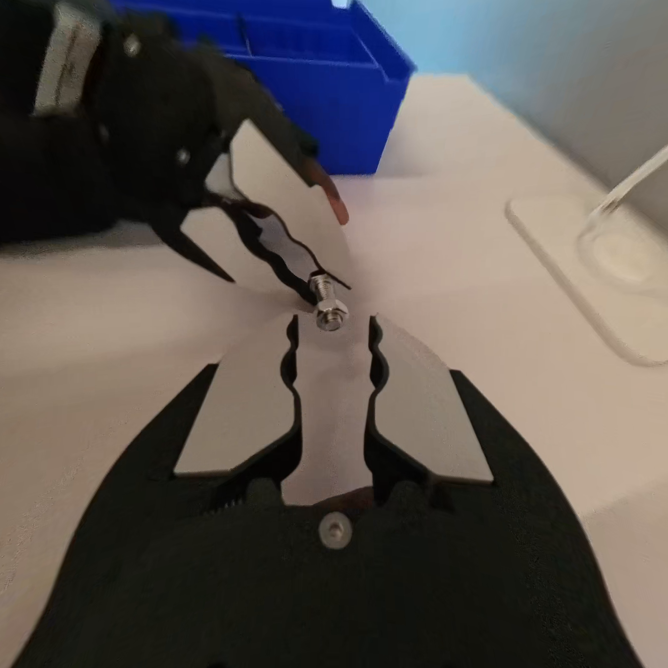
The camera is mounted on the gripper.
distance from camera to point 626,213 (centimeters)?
35.5 centimeters

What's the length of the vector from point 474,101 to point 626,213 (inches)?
12.0 inches

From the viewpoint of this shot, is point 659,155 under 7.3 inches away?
no

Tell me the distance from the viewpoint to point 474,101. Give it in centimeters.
47.8 centimeters

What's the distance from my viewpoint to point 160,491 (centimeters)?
5.7 centimeters

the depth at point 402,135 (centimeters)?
38.8 centimeters

